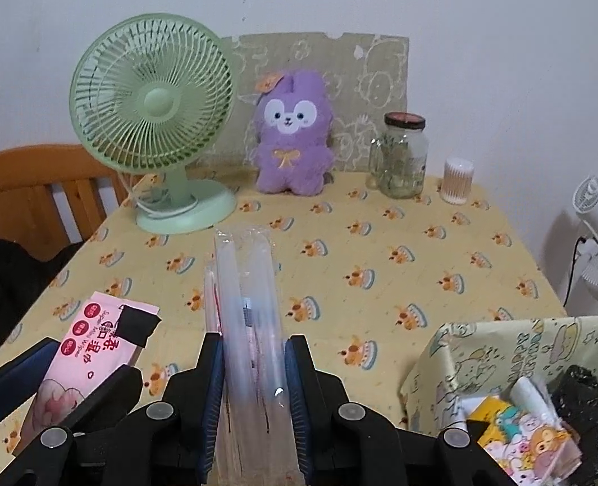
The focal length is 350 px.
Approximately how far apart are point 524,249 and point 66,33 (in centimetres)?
95.6

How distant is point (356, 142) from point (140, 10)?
504 millimetres

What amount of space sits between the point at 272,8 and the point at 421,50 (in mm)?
280

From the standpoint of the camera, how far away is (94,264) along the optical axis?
0.434 metres

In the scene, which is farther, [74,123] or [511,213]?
[511,213]

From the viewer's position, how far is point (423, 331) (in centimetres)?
33.6

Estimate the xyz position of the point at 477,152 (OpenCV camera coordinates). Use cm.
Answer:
(37.7, -18.9, 63.8)

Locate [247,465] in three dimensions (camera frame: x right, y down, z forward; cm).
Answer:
(-1.5, 7.1, 9.4)

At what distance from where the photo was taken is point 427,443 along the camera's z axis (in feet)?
0.236

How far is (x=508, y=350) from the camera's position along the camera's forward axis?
216mm

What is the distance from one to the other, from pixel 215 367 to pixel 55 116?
0.820m

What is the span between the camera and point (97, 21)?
511 millimetres

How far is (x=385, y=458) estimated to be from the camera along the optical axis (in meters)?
0.061

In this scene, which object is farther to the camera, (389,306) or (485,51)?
(485,51)

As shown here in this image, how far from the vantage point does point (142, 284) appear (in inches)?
15.81

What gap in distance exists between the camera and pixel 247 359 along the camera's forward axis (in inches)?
4.19

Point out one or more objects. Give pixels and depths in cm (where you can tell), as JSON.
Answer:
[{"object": "white roll", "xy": [534, 396], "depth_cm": 20.5}, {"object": "clear bag", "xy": [249, 317]}, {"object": "patterned box", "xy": [504, 345], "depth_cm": 21.3}, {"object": "wooden headboard", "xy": [27, 187], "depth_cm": 69.7}]

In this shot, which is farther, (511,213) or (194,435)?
(511,213)
